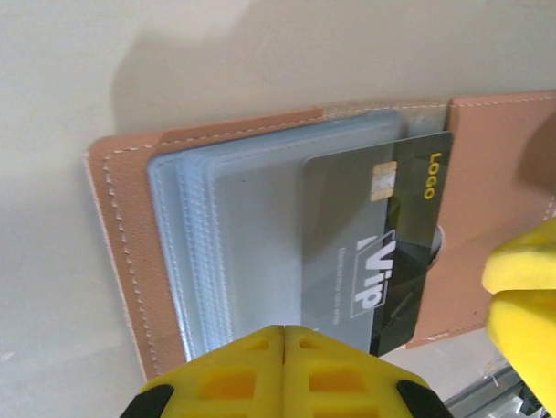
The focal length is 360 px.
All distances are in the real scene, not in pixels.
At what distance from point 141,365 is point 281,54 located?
9.0cm

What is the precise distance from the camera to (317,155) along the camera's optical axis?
8.7cm

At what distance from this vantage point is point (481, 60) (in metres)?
0.121

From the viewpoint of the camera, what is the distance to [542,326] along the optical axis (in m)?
0.086

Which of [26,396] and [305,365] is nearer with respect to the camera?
[305,365]

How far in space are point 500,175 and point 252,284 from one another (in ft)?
0.323

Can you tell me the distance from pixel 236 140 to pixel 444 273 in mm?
100

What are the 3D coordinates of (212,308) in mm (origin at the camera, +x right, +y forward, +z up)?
(-17, 93, -26)

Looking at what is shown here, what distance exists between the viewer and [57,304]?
3.37 inches

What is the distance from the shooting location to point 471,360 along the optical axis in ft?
0.718

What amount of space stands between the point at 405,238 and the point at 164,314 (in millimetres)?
76

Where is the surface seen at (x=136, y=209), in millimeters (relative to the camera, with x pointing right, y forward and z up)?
(-31, 80, 0)

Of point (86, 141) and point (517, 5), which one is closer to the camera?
point (86, 141)

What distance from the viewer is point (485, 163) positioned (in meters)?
0.122

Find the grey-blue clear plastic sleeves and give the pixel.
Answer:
[233,239]

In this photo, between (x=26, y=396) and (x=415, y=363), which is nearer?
(x=26, y=396)

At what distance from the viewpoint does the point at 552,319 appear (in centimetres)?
8.4

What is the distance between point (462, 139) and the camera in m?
0.115
